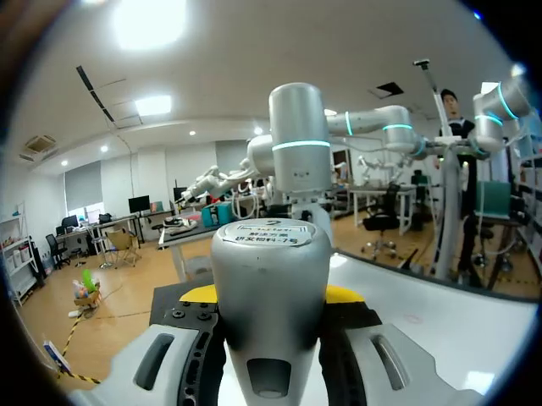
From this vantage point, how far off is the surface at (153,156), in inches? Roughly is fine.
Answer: approx. 151 inches
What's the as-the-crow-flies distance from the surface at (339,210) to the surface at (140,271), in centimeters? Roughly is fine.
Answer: approx. 462 centimeters
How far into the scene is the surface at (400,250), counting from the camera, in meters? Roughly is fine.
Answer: approx. 2.02 meters
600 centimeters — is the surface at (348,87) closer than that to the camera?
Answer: yes
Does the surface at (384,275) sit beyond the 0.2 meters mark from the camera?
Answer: yes
